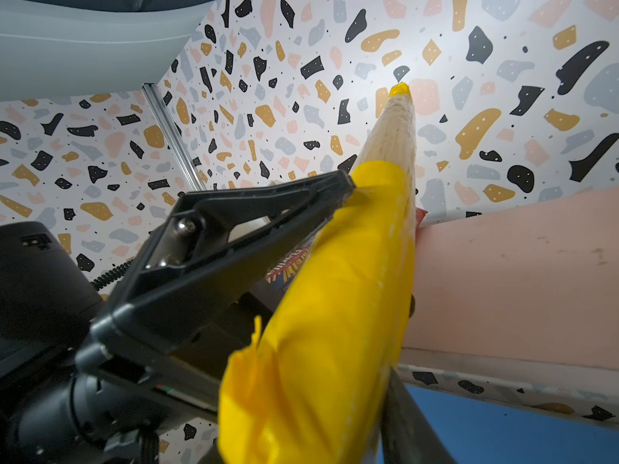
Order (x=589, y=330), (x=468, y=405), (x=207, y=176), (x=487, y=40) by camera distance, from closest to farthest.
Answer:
(x=589, y=330)
(x=487, y=40)
(x=468, y=405)
(x=207, y=176)

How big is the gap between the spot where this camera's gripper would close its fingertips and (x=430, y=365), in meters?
0.082

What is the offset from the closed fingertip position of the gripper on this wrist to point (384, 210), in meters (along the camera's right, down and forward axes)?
(0.024, -0.057, 0.006)

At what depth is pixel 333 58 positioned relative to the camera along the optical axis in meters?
0.479

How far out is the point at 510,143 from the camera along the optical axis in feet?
1.184

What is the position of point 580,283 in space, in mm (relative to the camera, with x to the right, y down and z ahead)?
(150, 27, 133)

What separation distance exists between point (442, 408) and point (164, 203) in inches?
32.46

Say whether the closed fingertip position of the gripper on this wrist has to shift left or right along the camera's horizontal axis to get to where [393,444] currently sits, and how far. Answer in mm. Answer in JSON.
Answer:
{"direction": "right", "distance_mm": 17}

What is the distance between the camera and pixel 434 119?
412 millimetres

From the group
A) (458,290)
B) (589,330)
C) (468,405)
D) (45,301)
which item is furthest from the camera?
(468,405)

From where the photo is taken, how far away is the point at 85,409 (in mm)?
117

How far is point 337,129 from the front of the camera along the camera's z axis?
1.724 feet

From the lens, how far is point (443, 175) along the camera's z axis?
0.433 m

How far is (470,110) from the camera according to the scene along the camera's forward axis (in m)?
0.377

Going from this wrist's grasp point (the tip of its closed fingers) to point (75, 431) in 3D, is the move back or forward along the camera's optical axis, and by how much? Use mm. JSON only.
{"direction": "forward", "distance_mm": 23}

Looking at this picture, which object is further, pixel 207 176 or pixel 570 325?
pixel 207 176

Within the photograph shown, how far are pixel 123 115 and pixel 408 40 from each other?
30.61 inches

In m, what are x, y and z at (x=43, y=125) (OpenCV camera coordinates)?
(-0.631, -0.239, 0.666)

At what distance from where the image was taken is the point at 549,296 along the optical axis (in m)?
0.135

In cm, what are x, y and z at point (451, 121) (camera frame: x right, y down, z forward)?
(22.7, -16.5, 39.7)

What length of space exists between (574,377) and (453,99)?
39.4 cm

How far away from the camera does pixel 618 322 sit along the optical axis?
0.348 feet

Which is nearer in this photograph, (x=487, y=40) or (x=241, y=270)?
(x=241, y=270)

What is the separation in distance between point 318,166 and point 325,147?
4.5 centimetres

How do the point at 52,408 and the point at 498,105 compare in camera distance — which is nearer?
the point at 52,408

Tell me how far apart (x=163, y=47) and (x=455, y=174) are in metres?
0.742

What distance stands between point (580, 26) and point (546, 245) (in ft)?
0.981
